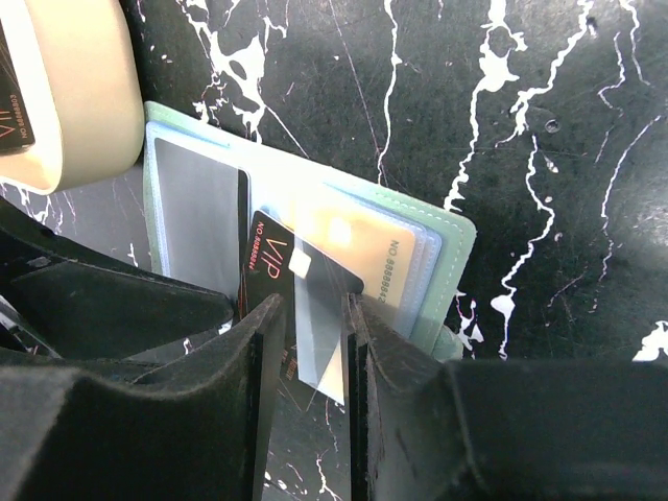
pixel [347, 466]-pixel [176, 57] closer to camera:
pixel [176, 57]
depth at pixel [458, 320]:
141 mm
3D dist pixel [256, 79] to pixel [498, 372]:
145 mm
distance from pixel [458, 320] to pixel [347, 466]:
114 mm
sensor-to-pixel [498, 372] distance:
34 mm
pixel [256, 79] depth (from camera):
151 mm
